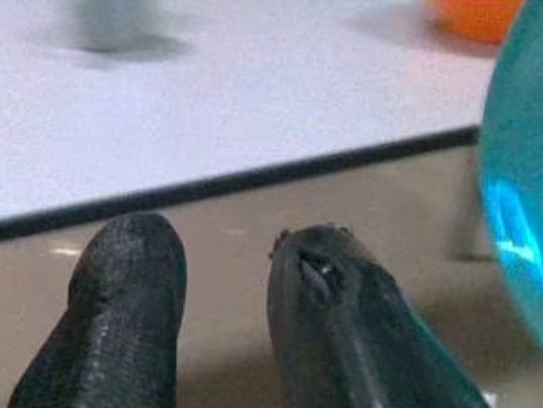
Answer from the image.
### Give the depth of point x=518, y=120 relative to the camera. In cm, please.
24.6

### Say whether point x=504, y=261 sits closer to the lens than point x=422, y=331 does.
Nope.

### What is the Euclidean distance between point x=33, y=220 and point x=108, y=177 in cm?
5.5

